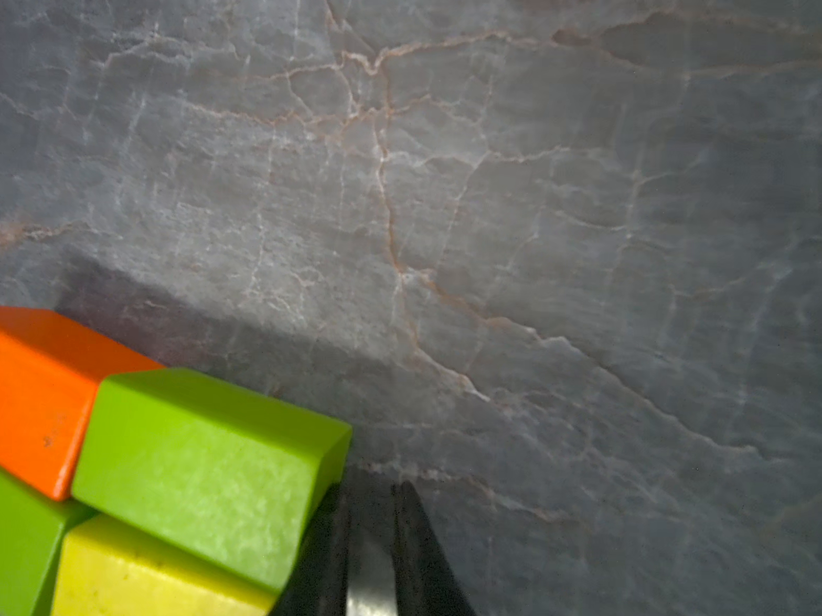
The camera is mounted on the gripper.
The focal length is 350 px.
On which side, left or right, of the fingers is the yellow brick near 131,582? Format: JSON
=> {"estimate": "left"}
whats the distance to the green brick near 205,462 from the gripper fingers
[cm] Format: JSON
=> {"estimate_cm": 4.4}
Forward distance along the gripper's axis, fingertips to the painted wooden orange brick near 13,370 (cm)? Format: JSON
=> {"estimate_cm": 1.2}
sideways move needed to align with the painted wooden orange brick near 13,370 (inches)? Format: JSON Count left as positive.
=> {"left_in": 3.7}
